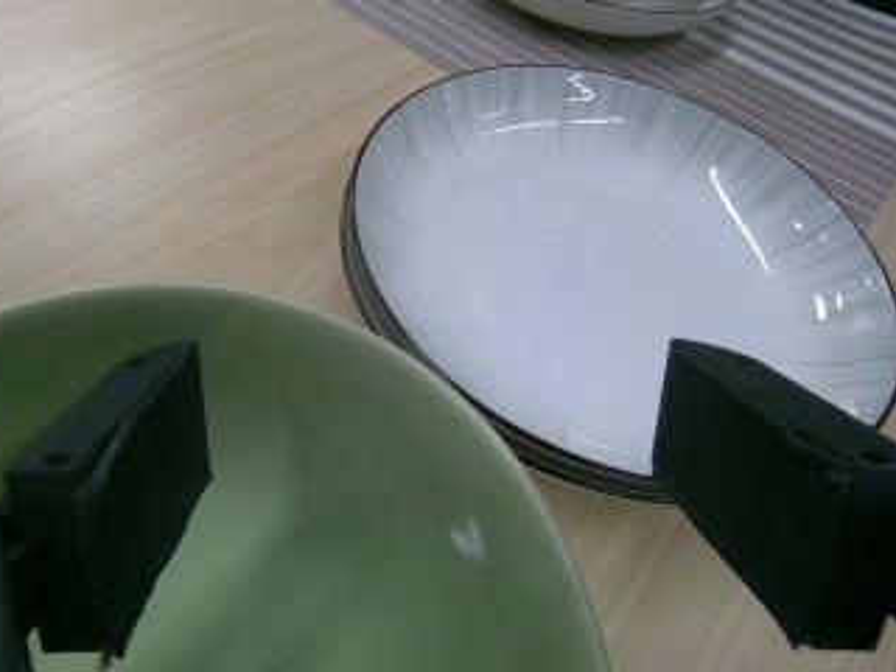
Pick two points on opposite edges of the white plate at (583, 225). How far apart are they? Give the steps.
Actual span ≈ 17.4 cm
Opposite edges: (365, 147), (888, 408)
Span in the image = √((888 − 365)² + (408 − 147)²) = 585 px
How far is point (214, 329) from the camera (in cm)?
10.9
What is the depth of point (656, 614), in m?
0.17
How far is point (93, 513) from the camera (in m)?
0.06
